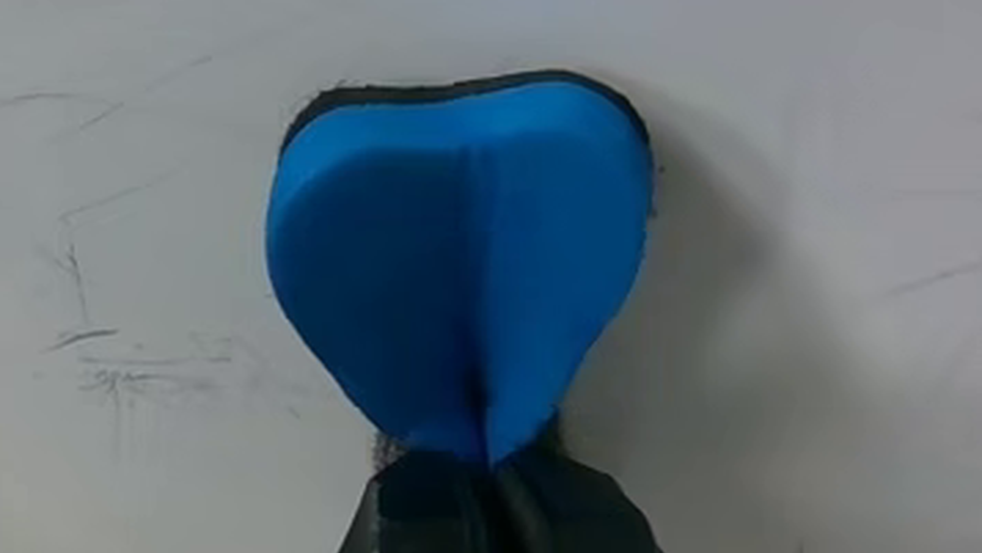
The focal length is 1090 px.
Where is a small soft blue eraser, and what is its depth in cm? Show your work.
Location: (457, 268)
Endpoints: (264, 242), (633, 279)
Span in pixels = √((633 - 264)² + (279 - 242)²) = 371 px
True span ≈ 2.7 cm
Depth = focal length × true span / span in pixels = 1090 × 2.7 / 371 = 7.9 cm
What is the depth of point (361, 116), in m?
0.079
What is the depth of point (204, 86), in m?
0.093
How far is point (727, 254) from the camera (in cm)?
9.3
